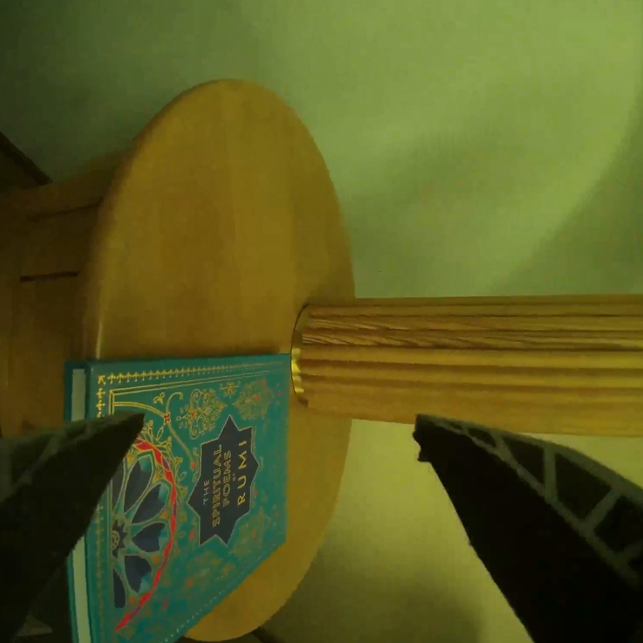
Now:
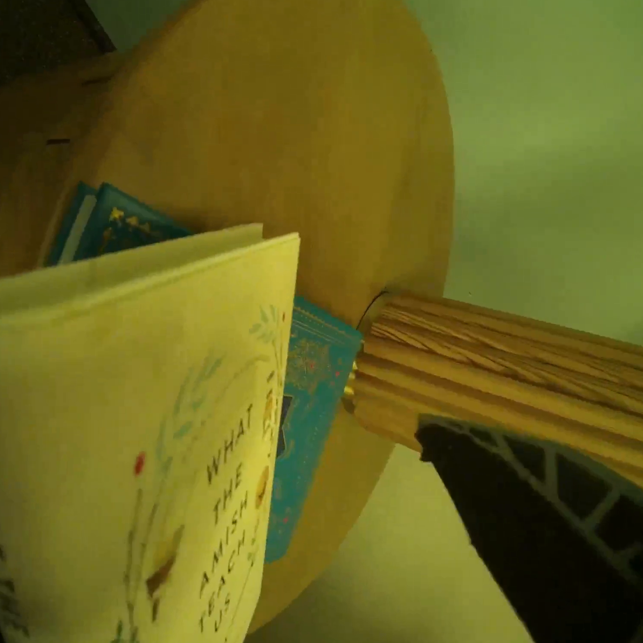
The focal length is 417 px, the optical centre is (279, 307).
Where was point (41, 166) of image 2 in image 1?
[24, 299]
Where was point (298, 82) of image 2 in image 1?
[201, 192]
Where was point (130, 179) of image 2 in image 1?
[120, 309]
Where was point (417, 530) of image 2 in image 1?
[397, 484]
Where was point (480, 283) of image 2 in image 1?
[385, 260]
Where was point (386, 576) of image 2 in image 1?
[383, 533]
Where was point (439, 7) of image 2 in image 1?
[288, 53]
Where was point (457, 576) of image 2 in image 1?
[443, 513]
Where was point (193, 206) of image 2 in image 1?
[159, 308]
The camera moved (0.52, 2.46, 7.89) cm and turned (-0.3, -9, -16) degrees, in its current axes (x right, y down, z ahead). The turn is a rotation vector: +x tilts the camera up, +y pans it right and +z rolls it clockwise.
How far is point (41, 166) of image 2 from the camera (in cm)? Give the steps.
In image 1: (24, 299)
Lens distortion: too large to triangulate
Depth by eye ≈ 19.7 cm
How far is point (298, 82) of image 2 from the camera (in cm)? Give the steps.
In image 1: (201, 192)
Lens distortion: too large to triangulate
Depth by eye ≈ 18.9 cm
